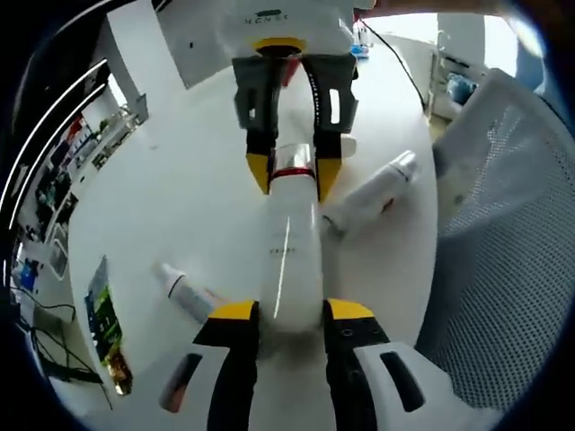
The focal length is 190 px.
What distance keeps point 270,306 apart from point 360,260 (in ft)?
0.264

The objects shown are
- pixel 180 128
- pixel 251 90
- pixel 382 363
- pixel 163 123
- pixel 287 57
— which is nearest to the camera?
pixel 382 363

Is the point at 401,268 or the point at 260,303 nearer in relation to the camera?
the point at 260,303

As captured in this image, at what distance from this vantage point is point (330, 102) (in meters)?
0.120

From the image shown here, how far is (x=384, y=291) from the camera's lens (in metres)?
0.124

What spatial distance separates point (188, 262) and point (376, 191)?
0.618 ft

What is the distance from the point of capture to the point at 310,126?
0.866ft

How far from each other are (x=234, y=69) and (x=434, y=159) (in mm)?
246

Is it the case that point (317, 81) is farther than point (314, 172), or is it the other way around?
point (314, 172)

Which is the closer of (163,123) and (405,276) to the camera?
(405,276)

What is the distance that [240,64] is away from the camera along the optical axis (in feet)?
0.343

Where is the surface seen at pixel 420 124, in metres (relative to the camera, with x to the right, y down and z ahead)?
(0.212, -0.149, 0.231)

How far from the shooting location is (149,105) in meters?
1.700

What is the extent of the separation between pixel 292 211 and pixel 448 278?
0.491 feet

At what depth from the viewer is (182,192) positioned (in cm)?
23.6

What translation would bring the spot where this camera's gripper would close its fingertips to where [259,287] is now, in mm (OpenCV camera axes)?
(-23, 8, 21)

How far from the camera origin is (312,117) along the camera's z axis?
28.2 centimetres

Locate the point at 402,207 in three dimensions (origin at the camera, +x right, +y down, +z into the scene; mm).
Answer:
(106, -7, 160)

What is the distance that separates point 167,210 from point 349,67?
26.3 centimetres

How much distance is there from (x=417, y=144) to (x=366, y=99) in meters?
0.160

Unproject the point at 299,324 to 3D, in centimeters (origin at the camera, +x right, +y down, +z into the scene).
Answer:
(0.5, 6.1, 9.4)

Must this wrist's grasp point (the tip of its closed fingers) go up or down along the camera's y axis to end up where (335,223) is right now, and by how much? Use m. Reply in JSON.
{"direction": "up", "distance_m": 0.045}

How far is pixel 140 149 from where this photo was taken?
43.3 cm

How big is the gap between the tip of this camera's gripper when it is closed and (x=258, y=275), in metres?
0.037

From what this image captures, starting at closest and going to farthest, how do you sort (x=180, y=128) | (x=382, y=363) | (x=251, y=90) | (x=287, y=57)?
(x=382, y=363) < (x=287, y=57) < (x=251, y=90) < (x=180, y=128)

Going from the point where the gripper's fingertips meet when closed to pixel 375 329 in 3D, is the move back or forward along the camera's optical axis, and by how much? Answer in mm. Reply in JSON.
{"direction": "back", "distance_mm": 57}

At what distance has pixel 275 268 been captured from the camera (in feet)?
0.372
